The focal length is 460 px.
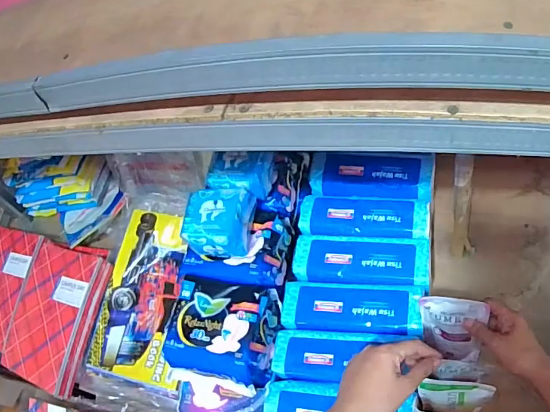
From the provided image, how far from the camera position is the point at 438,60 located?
24.1 centimetres

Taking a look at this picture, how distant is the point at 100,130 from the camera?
0.385 m

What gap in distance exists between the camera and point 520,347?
441mm

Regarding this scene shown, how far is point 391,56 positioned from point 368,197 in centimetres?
43.4

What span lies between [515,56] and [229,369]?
1.506 feet

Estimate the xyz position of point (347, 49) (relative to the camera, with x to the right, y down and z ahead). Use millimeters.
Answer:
(38, -91, 255)

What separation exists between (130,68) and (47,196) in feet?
2.393

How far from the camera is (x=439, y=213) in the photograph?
0.739m

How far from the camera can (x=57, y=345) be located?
27.41 inches

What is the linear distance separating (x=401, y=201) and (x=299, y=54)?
42.7cm

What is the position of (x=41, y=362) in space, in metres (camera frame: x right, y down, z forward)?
(-0.419, 0.250, 0.686)

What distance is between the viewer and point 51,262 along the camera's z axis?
79.6 centimetres

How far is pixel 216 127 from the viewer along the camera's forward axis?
1.124 ft

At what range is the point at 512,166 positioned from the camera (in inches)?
28.36

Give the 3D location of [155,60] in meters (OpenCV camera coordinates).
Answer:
(-0.088, -0.098, 0.306)

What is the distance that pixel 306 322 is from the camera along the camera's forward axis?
599 mm
